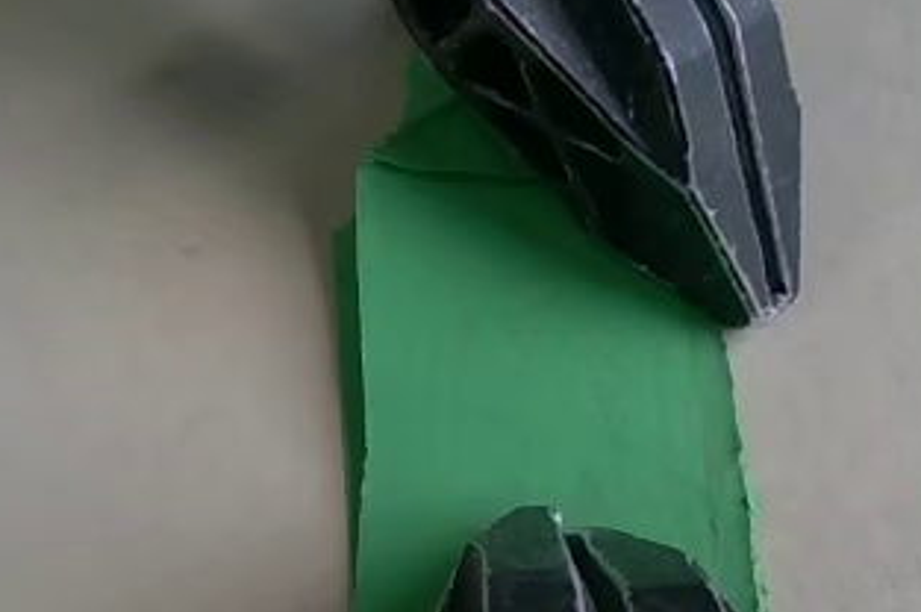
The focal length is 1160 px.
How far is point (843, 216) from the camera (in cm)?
12.0
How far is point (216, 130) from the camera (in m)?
0.134
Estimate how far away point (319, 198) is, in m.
0.129
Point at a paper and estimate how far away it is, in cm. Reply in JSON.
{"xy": [522, 351], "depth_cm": 11.5}
